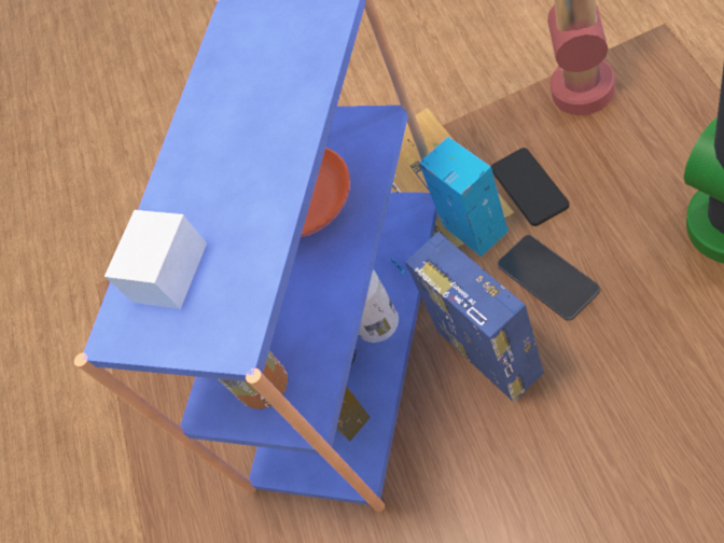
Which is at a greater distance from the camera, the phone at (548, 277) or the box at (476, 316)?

phone

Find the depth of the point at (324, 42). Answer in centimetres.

103.9

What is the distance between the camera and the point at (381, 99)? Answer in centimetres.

242.5

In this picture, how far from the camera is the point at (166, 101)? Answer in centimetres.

266.4

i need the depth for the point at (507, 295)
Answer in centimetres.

108.6

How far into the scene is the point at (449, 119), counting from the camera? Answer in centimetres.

232.4

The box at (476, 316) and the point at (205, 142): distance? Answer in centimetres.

38.6

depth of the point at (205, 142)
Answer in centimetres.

101.2

